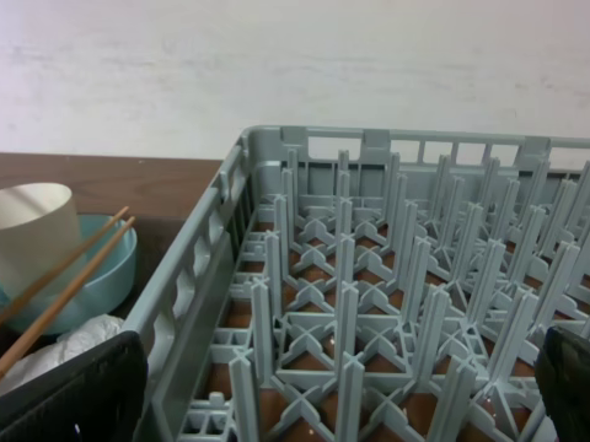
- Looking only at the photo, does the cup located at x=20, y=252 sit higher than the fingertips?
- yes
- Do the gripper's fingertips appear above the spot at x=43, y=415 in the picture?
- yes
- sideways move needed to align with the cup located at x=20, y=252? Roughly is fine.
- 222 millimetres left
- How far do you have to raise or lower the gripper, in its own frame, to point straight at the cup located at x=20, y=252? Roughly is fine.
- 65 millimetres down
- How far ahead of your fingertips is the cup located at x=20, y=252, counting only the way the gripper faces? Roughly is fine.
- approx. 170 millimetres
